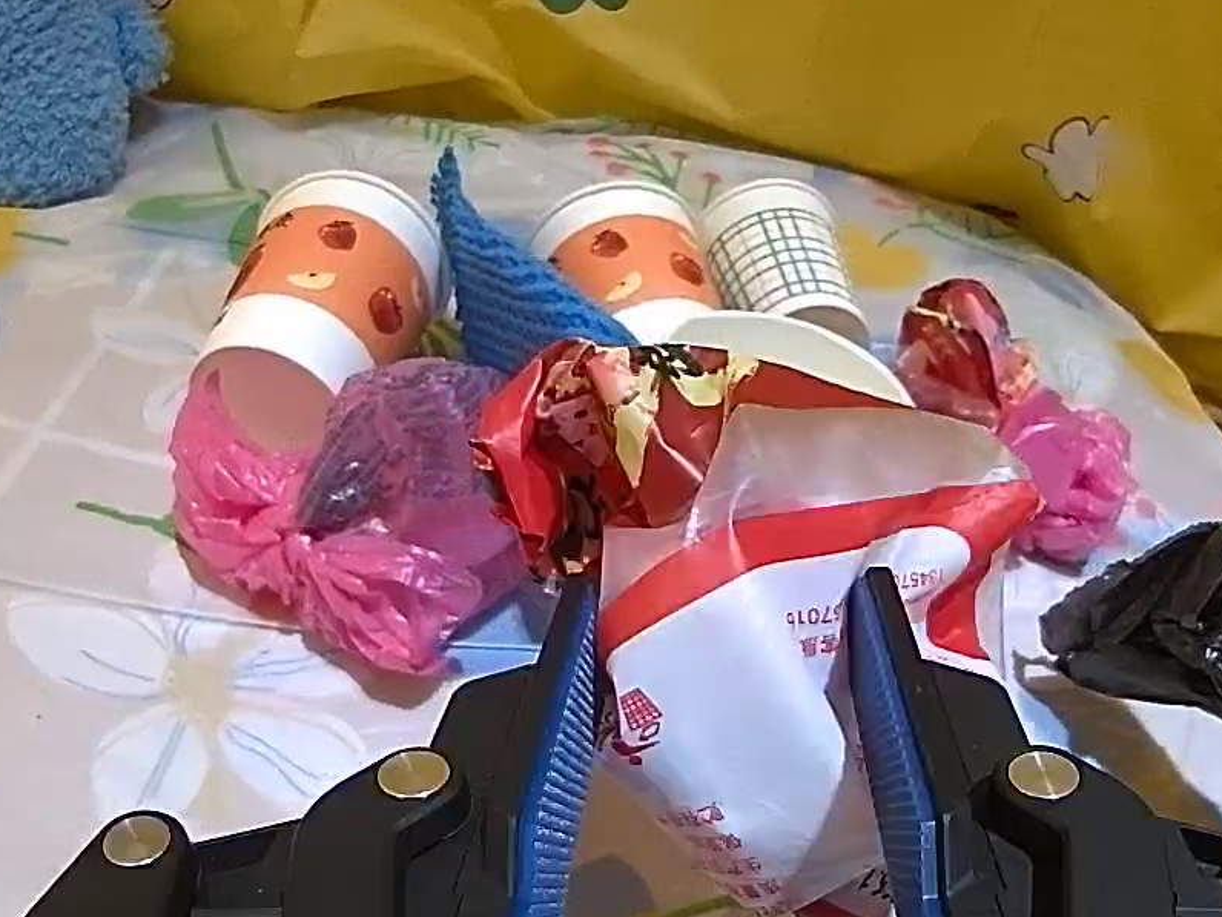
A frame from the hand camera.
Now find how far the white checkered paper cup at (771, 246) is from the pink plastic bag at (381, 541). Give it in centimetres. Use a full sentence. The distance from the pink plastic bag at (381, 541) to the white checkered paper cup at (771, 246) is 21.4 centimeters.
